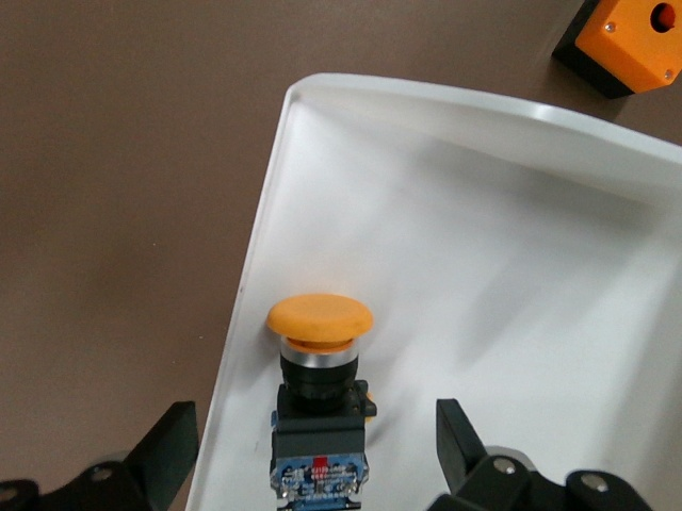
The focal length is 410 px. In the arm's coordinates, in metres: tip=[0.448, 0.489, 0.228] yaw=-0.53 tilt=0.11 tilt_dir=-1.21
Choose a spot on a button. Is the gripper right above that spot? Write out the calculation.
Button: pixel (318, 363)
Where the gripper would land: (316, 407)
Gap right in the picture: about 0.001 m
Gap up in the picture: about 0.026 m
Picture right, in the arm's axes = (cos(yaw), sin(yaw)) = (cos(-0.53), sin(-0.53)) = (0.863, -0.506)
Picture up, in the arm's axes = (-sin(yaw), cos(yaw)) = (0.506, 0.863)
Move = gap right * picture right + gap up * picture up = 0.001 * (0.863, -0.506) + 0.026 * (0.506, 0.863) = (0.014, 0.022) m
New position = tip + move = (0.448, 0.489) + (0.014, 0.022) = (0.462, 0.511) m
Length of the move = sqrt(0.014^2 + 0.022^2) = 0.026 m
Lined up (within 0.02 m)? 0.026 >= 0.02, so no
